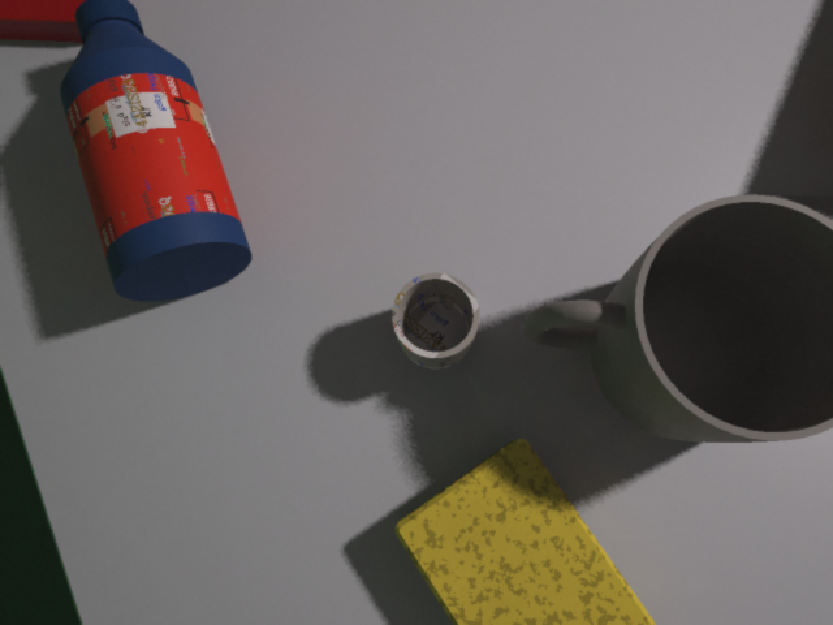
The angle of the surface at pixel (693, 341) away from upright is 90 deg.
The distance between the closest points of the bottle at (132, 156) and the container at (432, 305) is 2.9 inches.
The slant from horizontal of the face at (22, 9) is 0 deg.
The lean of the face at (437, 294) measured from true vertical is 2 deg.
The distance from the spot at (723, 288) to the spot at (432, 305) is 5.6 inches.
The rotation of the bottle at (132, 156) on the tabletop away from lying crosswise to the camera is 70 deg.
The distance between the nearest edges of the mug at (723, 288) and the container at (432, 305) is 0.7 inches.
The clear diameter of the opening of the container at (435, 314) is 1.3 inches.
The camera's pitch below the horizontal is 77 deg.
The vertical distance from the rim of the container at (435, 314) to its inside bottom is 1.6 inches.
